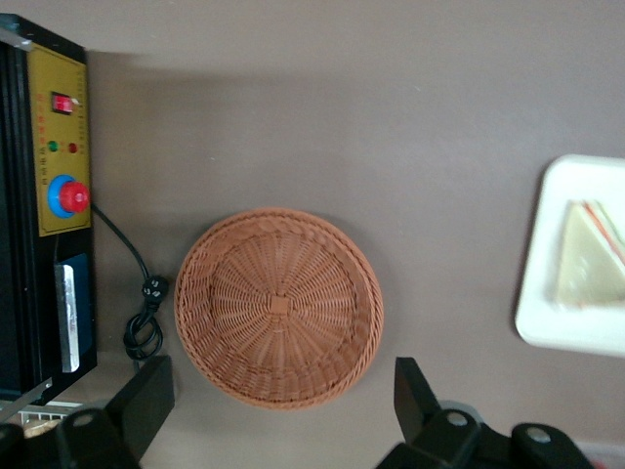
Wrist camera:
### How far is the spot at pixel <487, 127> from where the picture was taken?
(A) 50.4 centimetres (B) 74.8 centimetres
A

### What depth does the camera see the spot at pixel <436, 175> at?
(A) 52.1 centimetres (B) 100.0 centimetres
A

### Estimate how far from the lens the spot at pixel <151, 98> is.
(A) 53.8 centimetres (B) 103.5 centimetres
A

### Estimate the distance between the camera and the spot at pixel <62, 287>.
(A) 48.7 centimetres (B) 25.6 centimetres
A

### Between the spot at pixel <436, 175> and the spot at pixel <62, 287>, how far is it?
(A) 51.8 centimetres (B) 77.9 centimetres
A

### How far into the scene is the spot at pixel <323, 217>, counting from the camera?
(A) 93.1 centimetres (B) 18.7 centimetres (C) 31.9 centimetres (D) 54.5 centimetres
D

